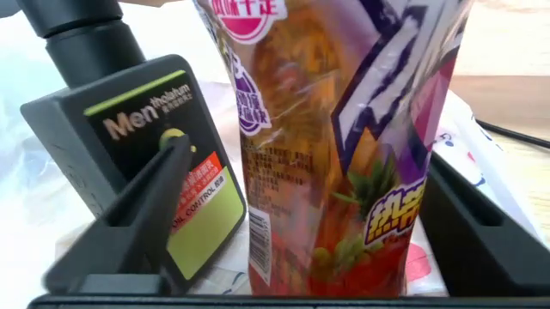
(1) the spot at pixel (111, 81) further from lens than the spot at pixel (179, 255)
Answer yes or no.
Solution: no
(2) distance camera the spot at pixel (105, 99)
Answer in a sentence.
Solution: It's roughly 9.9 cm from the lens.
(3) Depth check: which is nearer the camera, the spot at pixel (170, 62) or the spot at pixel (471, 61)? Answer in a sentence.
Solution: That would be the spot at pixel (170, 62).
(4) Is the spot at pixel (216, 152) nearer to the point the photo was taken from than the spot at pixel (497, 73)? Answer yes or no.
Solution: yes
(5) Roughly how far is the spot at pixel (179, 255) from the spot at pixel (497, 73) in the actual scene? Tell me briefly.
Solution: 35.0 cm
